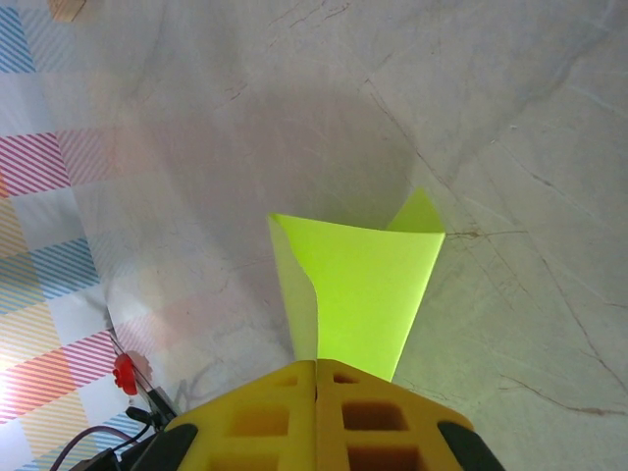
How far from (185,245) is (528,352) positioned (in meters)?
0.233

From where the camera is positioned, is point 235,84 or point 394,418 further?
point 235,84

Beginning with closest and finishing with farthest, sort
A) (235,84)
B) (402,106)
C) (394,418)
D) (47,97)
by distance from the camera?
(394,418) < (402,106) < (235,84) < (47,97)

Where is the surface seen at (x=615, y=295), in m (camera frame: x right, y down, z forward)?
(0.071, 0.014, 0.088)

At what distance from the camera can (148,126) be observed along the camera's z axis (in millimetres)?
273

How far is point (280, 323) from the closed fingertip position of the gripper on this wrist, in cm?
11.9

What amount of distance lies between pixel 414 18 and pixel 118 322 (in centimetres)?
61.1

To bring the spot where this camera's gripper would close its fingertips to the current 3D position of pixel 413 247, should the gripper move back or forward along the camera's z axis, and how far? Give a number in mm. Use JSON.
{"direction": "forward", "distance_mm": 30}

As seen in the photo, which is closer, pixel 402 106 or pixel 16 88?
pixel 402 106

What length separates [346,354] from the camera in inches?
5.56

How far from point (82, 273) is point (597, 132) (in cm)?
73.2

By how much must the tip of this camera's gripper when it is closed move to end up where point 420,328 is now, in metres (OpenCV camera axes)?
(0.038, -0.003, 0.043)

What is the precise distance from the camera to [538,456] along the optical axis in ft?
0.376

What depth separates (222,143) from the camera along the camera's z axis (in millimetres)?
202

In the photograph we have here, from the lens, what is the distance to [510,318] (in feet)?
0.357

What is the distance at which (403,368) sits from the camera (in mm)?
147

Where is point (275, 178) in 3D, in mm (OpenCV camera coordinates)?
(-16, -27, 175)

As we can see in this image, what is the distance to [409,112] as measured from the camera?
115mm

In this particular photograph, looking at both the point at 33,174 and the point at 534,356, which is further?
the point at 33,174

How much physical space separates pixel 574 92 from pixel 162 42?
0.705 ft

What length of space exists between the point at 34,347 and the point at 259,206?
63.6 centimetres

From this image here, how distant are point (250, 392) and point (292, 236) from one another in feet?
0.229

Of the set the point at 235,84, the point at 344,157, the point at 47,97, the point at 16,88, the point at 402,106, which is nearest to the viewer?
the point at 402,106

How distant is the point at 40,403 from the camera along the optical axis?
2.106ft

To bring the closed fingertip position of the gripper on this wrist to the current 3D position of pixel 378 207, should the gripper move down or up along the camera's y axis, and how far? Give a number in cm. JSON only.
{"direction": "up", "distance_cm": 4.5}

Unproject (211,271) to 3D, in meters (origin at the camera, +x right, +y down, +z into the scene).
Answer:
(-0.066, 0.023, 0.260)

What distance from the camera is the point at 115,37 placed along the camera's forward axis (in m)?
0.274
